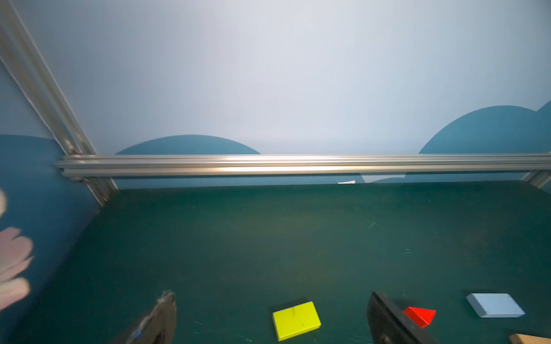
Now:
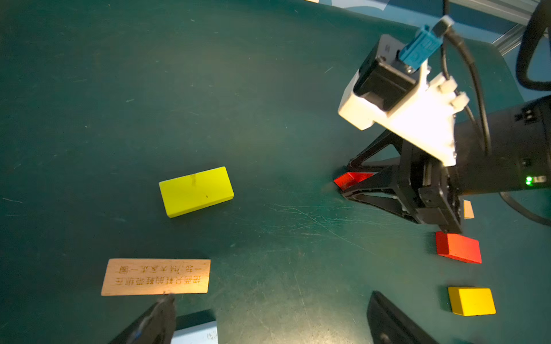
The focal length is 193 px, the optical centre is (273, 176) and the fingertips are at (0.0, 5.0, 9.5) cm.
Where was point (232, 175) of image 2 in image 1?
[317, 308]
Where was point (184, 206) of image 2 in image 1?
[289, 332]
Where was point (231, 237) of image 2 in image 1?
out of view
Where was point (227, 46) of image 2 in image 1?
[303, 219]
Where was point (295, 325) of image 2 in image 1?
out of view
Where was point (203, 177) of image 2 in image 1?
[299, 309]
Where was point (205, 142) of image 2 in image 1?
[296, 283]
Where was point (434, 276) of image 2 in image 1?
out of view
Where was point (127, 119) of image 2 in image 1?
[252, 269]
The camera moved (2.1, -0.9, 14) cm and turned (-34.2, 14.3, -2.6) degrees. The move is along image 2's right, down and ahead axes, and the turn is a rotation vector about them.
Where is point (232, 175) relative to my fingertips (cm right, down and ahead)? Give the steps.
In image 1: (317, 308)
Lens distortion: small
Corrected for the turn = (317, 308) rotated by (34.2, -14.3, 2.6) degrees = (261, 176)
Parallax in x = 261 - 232 = 29 px
Pixels from centre = 261 - 273 = -12 px
Depth = (focal length × move right - pixels from centre × move ahead) / parallax = (193 × 2.1 - (-12) × 14) / 29 = (405.3 - (-168)) / 29 = 573.3 / 29 = 19.8 cm
Right of the camera = (x - centre x) × depth / focal length = (232 - 273) × 19.8 / 193 = -4.2 cm
Down from the camera = (y - centre y) × depth / focal length = (175 - 176) × 19.8 / 193 = -0.1 cm
From the fingertips = (right, down, depth) - fingertips = (-4.2, -0.1, 19.8) - (0.0, 5.0, 9.5) = (-4.2, -5.1, 10.3) cm
Between the fingers? no
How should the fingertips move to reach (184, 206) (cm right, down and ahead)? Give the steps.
In image 1: (289, 332)
Lens distortion: small
Corrected for the turn = (289, 332) rotated by (34.2, -14.3, 2.6) degrees = (238, 192)
Parallax in x = 238 - 184 = 54 px
Pixels from centre = 238 - 273 = -35 px
Depth = (focal length × move right - pixels from centre × move ahead) / parallax = (193 × 2.1 - (-35) × 14) / 54 = (405.3 - (-490)) / 54 = 895.3 / 54 = 16.6 cm
Right of the camera ≈ -7.6 cm
Down from the camera ≈ 2.4 cm
From the fingertips = (right, down, depth) - fingertips = (-7.6, 2.4, 16.6) - (0.0, 5.0, 9.5) = (-7.6, -2.6, 7.1) cm
Between the fingers? no
